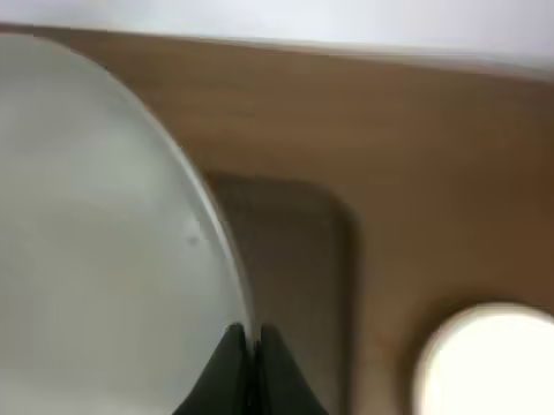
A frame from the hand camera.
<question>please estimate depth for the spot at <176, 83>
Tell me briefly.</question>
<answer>It's 47.2 centimetres away.</answer>
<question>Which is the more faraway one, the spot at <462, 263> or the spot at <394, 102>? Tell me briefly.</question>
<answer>It would be the spot at <394, 102>.</answer>
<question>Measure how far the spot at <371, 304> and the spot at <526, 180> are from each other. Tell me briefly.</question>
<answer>Just about 25.5 centimetres.</answer>
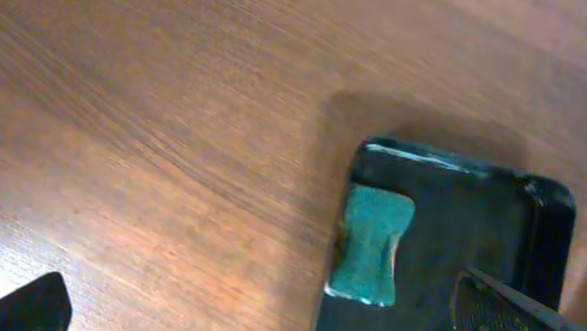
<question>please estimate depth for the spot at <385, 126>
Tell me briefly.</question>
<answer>It's 36.7 centimetres away.</answer>
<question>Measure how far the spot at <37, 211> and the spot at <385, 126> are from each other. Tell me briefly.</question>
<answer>Just about 32.7 centimetres.</answer>
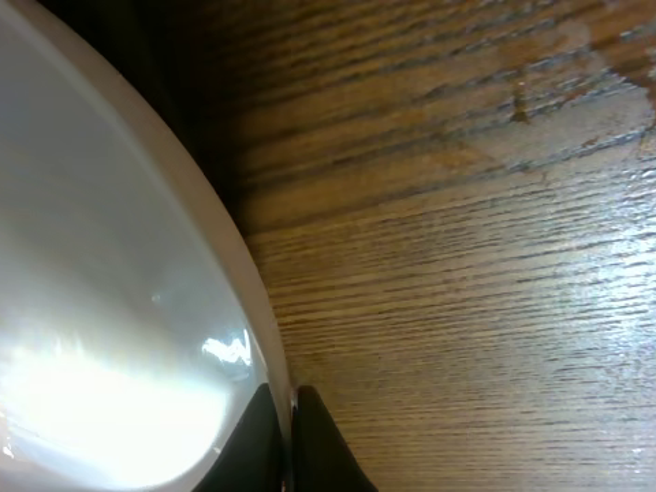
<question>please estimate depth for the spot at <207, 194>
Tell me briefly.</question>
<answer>It's 9.8 centimetres away.</answer>
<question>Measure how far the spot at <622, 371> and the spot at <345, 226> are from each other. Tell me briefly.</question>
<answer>Just about 7.7 centimetres.</answer>
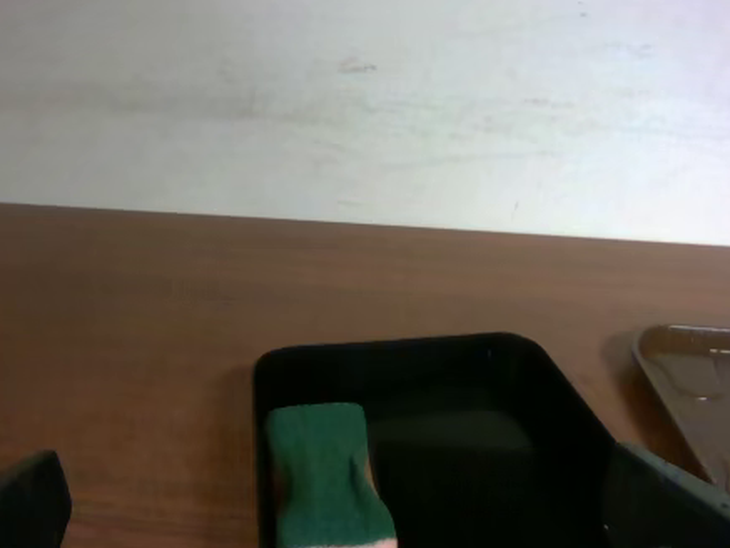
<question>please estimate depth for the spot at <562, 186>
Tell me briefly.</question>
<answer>It's 60.4 centimetres away.</answer>
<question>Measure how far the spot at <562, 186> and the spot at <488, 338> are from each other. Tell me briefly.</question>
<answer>Just about 31.3 centimetres.</answer>
